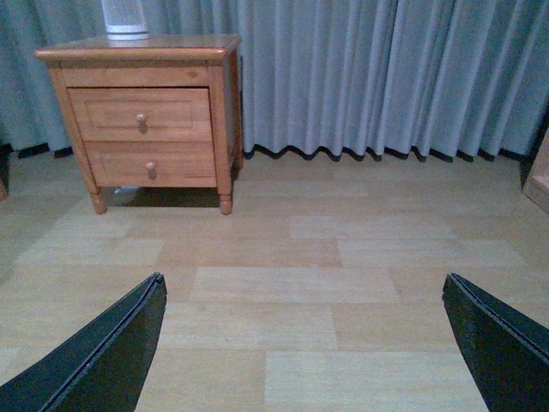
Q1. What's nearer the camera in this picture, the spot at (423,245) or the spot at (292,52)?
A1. The spot at (423,245).

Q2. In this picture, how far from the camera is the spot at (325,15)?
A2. Around 1.2 m.

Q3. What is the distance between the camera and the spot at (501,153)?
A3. That's 1.6 m.

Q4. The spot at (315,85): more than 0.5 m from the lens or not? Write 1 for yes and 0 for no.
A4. 1

